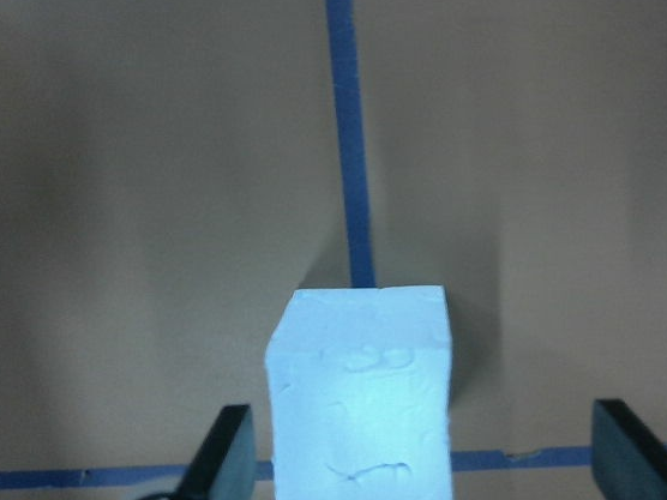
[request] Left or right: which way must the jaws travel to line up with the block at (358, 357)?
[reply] left
